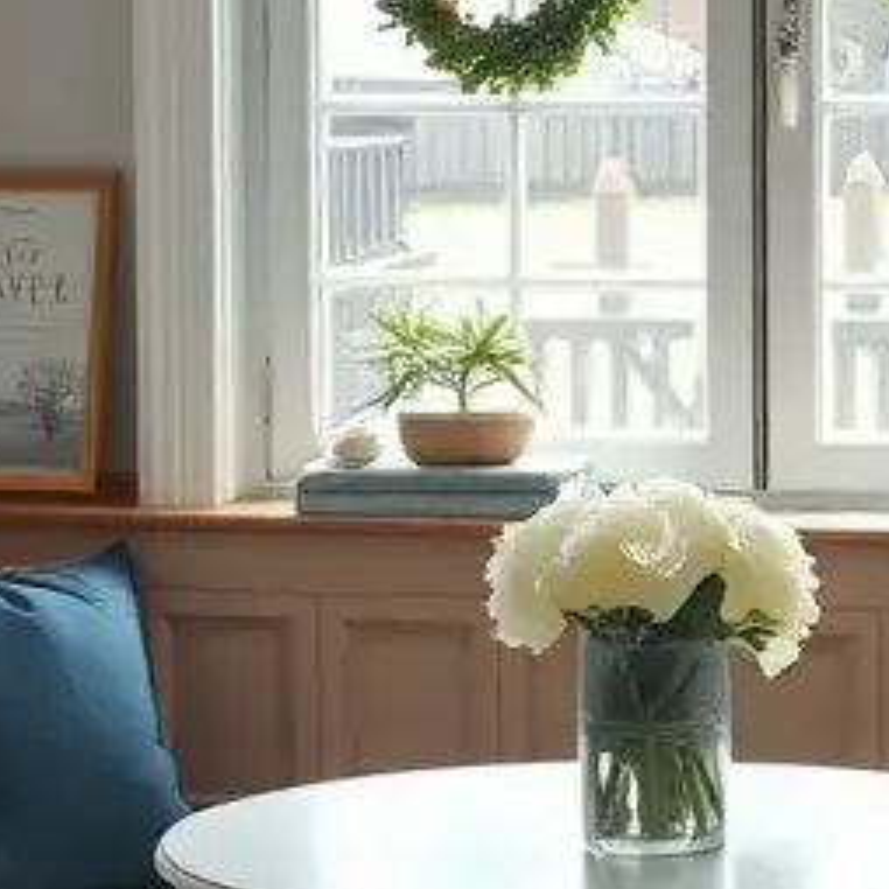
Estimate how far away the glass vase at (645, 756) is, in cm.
373.6
